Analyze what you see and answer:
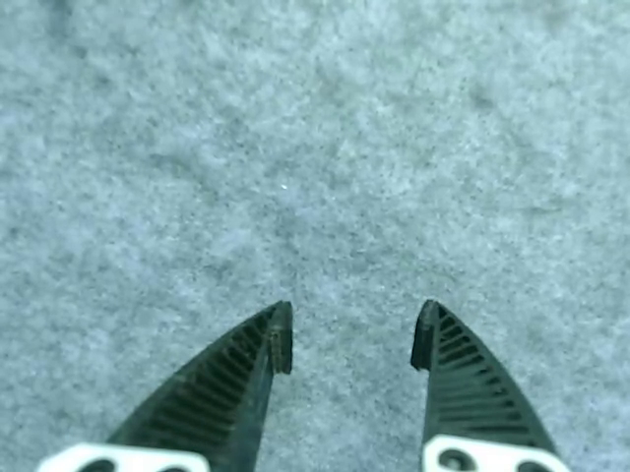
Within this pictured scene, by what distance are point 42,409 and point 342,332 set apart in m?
0.092

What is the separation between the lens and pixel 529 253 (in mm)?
140

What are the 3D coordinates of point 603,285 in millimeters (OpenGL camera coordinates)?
(89, -16, -142)

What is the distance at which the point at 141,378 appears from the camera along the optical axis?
133mm

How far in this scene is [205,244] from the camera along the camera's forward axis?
133 mm

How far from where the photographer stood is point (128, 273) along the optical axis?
0.132m

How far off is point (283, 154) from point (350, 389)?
75 mm

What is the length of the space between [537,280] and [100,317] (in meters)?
0.134

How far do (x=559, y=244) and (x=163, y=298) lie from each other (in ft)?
0.404

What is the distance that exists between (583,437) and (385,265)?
0.283ft

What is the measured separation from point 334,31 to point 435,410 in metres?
0.108

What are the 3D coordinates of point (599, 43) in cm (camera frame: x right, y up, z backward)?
(8.7, 6.1, -14.0)

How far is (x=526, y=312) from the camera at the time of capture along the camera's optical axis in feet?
0.460

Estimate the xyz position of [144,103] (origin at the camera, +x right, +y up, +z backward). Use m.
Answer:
(-0.053, 0.039, -0.131)

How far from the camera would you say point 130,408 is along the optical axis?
133mm

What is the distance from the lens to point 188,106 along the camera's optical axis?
0.431 feet

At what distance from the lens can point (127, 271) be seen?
13.2 centimetres

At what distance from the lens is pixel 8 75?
0.421 feet
